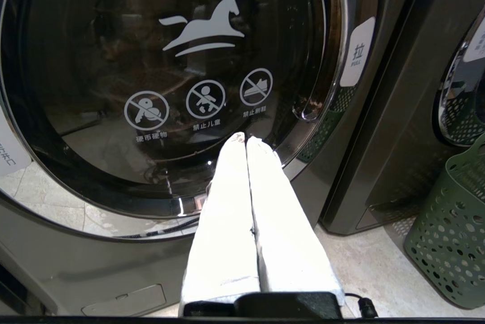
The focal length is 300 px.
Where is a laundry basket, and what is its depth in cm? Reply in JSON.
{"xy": [454, 243], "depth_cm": 65.7}
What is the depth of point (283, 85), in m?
0.424
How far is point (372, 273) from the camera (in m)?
0.789
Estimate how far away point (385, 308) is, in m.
0.723
